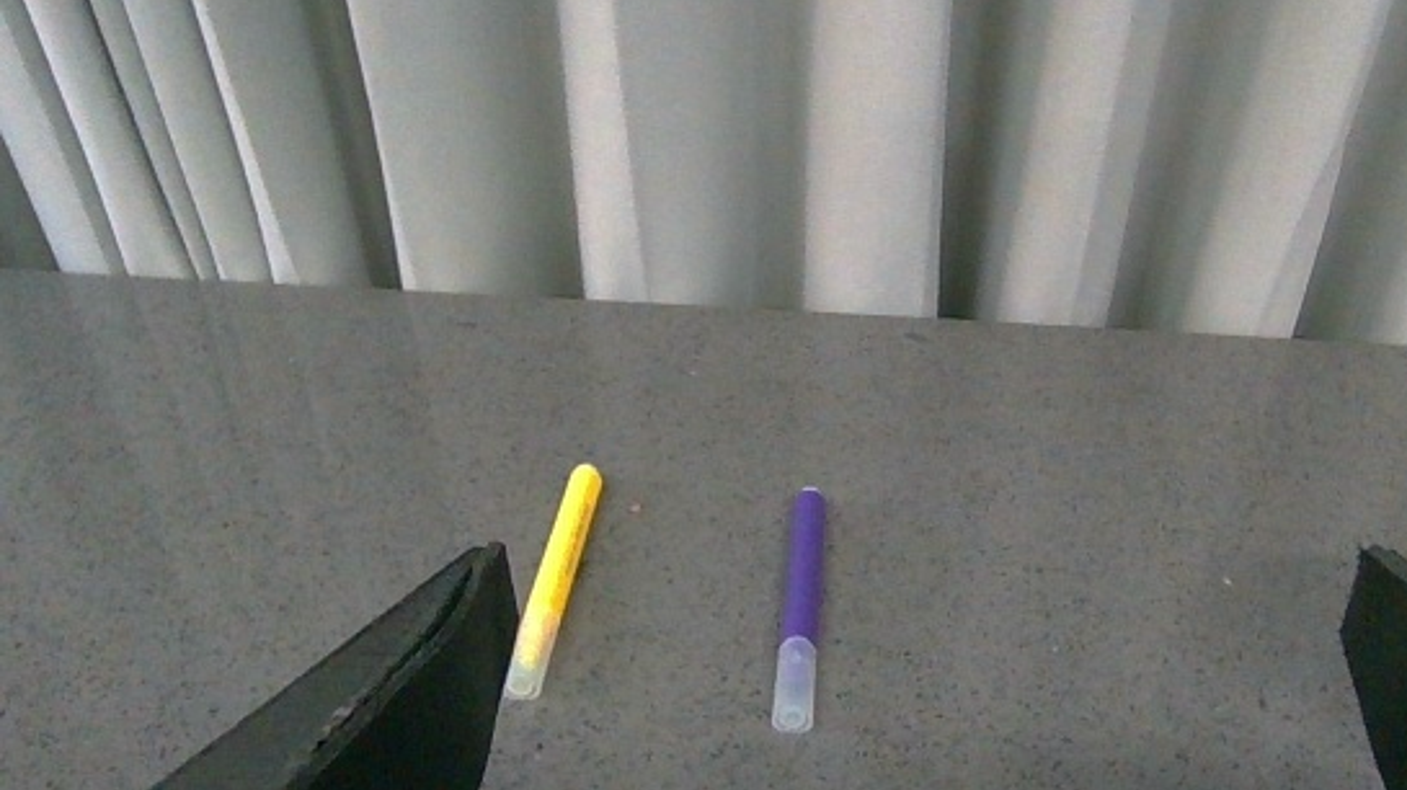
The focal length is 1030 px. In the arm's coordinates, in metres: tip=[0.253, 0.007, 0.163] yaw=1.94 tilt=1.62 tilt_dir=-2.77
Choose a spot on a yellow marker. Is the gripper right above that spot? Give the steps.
Yellow marker: at (556, 577)
Spot straight below the gripper: below the image
Error right in the image ≈ -0.117 m
Error up in the image ≈ 0.266 m
Image right, in the arm's axes = (cos(yaw), sin(yaw)) = (cos(1.94), sin(1.94)) = (-0.361, 0.933)
Image up, in the arm's axes = (-sin(yaw), cos(yaw)) = (-0.933, -0.361)
Move = error right · image right + error up · image up = -0.117 · (-0.361, 0.933) + 0.266 · (-0.933, -0.361) = (-0.206, -0.205) m
Target = tip + move = (0.253, 0.007) + (-0.206, -0.205) = (0.047, -0.198) m
Distance to move = √((-0.206)² + (-0.205)²) = 0.291 m
Lined up (within 0.02 m)? 0.291 ≥ 0.02, so no
